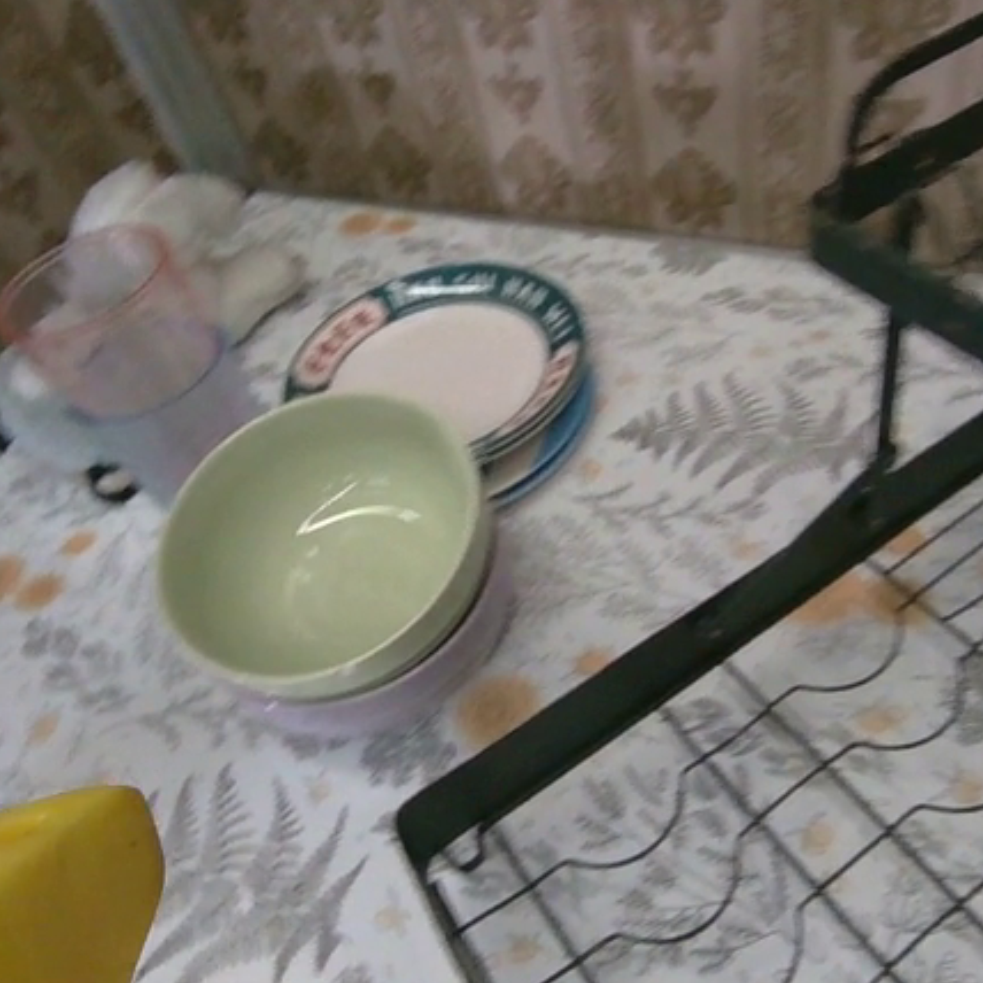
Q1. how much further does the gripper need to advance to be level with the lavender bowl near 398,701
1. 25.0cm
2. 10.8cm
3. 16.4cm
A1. 1

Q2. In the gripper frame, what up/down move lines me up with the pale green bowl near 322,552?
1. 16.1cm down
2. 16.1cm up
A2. 1

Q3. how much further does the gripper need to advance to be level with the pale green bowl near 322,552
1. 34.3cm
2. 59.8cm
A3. 1

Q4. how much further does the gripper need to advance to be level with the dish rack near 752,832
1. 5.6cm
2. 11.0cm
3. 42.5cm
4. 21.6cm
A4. 4

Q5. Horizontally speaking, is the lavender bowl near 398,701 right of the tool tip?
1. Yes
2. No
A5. 2

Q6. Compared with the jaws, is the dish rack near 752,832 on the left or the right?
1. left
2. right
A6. 2

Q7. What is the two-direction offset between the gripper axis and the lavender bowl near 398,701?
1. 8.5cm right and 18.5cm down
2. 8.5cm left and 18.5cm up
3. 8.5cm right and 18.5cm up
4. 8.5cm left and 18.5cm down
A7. 4

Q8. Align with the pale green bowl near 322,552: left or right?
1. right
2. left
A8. 2

